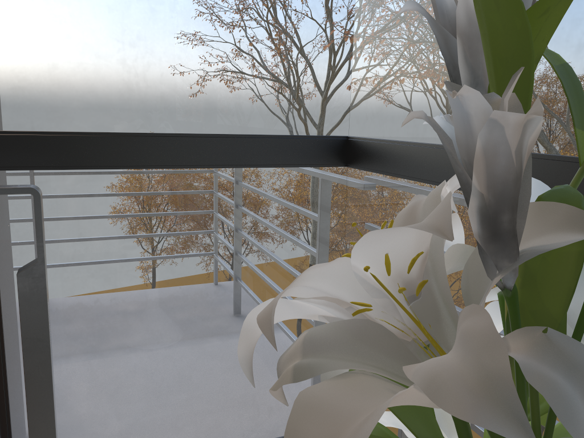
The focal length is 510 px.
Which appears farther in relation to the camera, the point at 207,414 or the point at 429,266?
the point at 207,414

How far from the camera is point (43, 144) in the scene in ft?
4.01

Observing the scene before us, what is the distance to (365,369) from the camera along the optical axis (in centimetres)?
30

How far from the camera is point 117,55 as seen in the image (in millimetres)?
3534

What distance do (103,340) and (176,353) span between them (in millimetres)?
887

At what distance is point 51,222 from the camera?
10.9 feet

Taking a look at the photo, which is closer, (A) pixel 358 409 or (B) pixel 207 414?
(A) pixel 358 409

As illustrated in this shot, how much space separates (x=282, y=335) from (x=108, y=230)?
4.10m

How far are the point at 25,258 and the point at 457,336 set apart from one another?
11.5 ft

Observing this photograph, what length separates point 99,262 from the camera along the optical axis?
6.71m

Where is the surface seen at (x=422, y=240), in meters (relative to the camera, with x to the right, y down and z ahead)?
(0.08, 0.02, 0.32)

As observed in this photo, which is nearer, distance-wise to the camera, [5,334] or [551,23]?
[551,23]

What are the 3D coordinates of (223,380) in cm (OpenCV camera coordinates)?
(-84, 205, 623)

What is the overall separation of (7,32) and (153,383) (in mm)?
4106

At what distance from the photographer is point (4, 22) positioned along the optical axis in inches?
125

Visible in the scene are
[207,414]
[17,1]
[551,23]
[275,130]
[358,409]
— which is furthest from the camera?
[207,414]

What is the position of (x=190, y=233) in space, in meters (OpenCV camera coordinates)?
(-1.45, 0.28, 7.22)

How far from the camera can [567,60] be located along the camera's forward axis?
2.88 m

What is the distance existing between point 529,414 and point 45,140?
1.18 m

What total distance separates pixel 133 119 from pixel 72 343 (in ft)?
11.5

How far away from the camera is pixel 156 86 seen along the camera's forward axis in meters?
3.74

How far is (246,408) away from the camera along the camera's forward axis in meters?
5.86

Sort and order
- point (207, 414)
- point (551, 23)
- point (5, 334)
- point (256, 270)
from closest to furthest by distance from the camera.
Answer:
point (551, 23) → point (5, 334) → point (207, 414) → point (256, 270)
